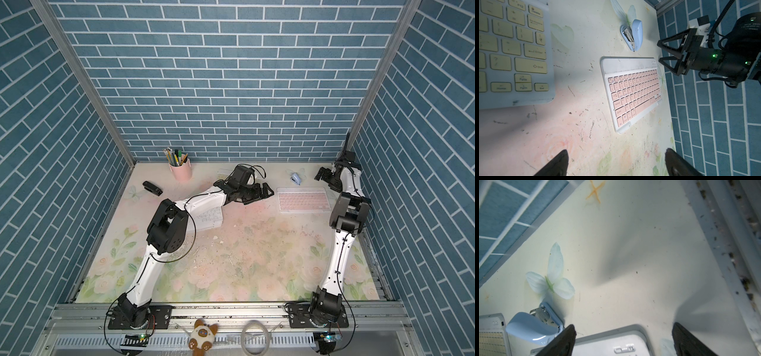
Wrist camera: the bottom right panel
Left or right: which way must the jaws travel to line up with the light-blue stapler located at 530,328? Left.
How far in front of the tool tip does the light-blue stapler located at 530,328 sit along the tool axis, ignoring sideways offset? About 0.8 inches.
